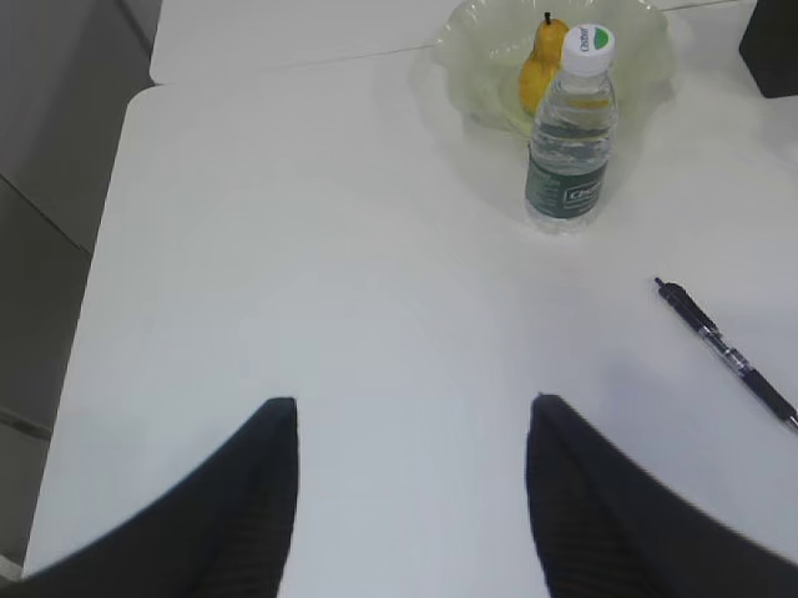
Which way is the pen at (x=677, y=298), left or right of the gripper jaws?
=> right
